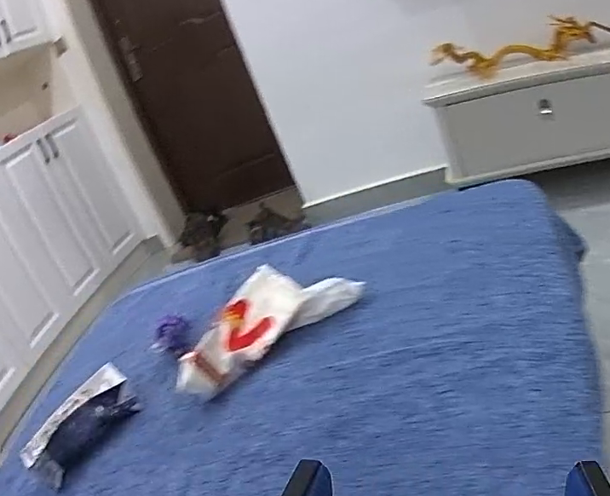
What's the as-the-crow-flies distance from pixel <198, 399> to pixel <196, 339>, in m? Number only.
0.104

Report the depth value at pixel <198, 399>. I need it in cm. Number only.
43.4

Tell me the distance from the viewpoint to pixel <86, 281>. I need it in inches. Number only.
95.7

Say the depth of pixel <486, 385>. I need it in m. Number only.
0.301

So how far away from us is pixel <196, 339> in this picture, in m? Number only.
0.531

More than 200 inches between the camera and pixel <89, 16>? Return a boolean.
False

